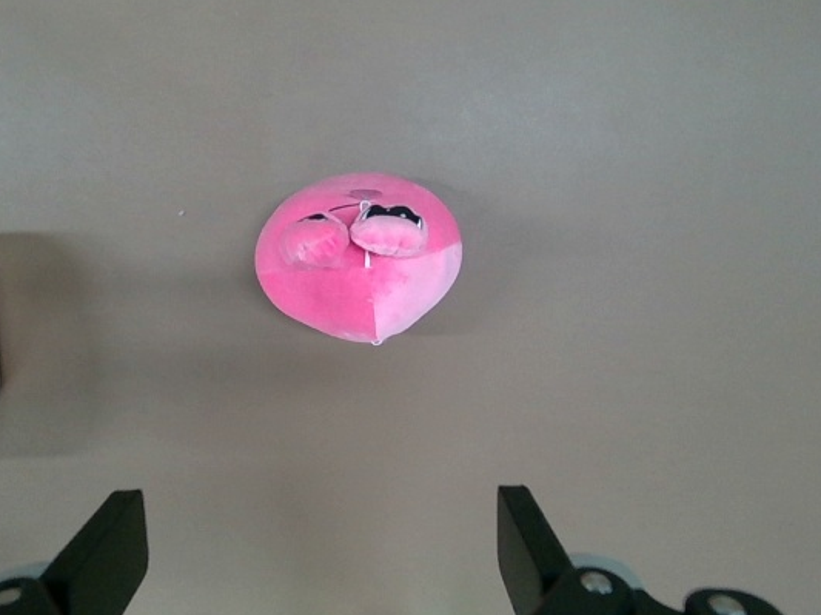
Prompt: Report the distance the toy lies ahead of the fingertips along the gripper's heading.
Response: Around 308 mm forward.

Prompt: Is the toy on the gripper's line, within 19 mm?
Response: no

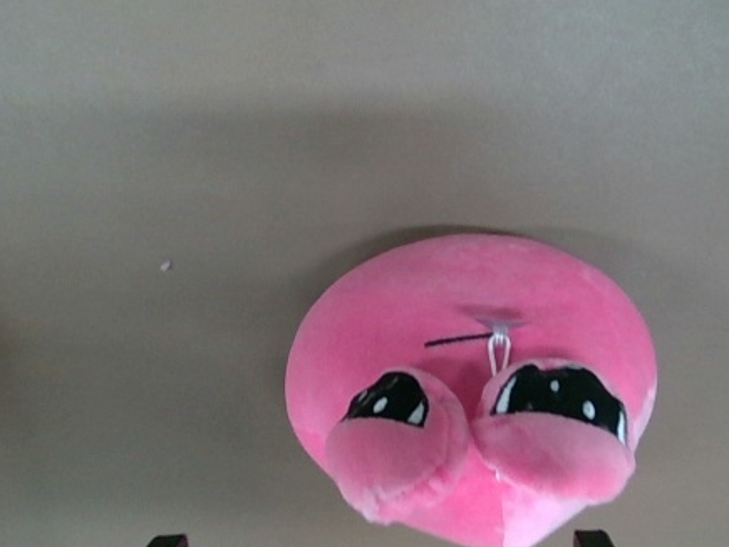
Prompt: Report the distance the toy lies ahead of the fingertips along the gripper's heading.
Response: Around 91 mm forward.

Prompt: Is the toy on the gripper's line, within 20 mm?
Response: no

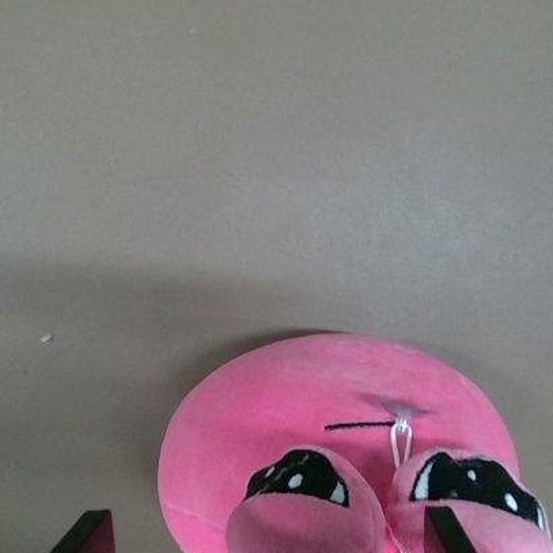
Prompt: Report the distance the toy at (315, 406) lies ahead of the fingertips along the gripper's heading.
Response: Around 64 mm forward.

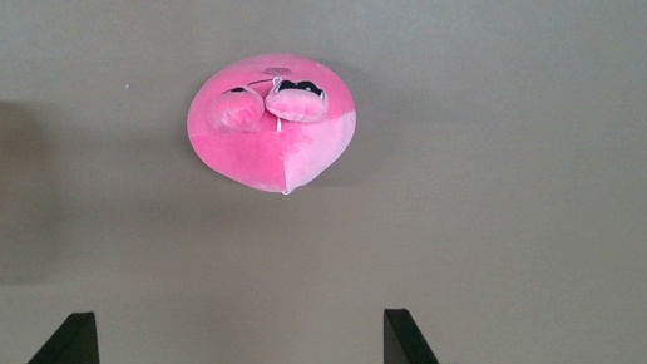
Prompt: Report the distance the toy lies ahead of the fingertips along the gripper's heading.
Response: Around 312 mm forward.

